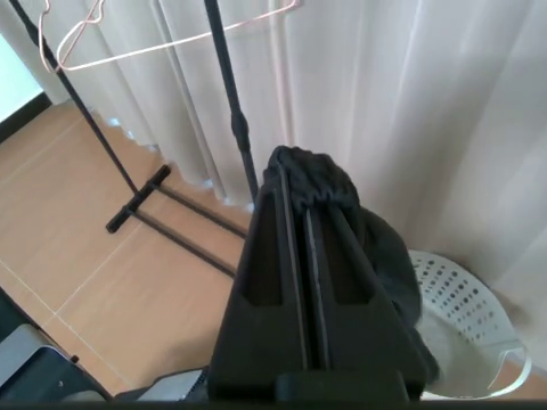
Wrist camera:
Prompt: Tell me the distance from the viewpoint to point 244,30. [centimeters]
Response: 84.3 centimeters.

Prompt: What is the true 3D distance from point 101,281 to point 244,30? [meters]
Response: 1.171 meters.

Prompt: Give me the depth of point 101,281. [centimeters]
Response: 151.6 centimeters.

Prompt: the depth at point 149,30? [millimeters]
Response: 1080 millimeters.

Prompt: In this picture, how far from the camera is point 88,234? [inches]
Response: 65.3 inches.

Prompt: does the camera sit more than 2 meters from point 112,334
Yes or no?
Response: No.

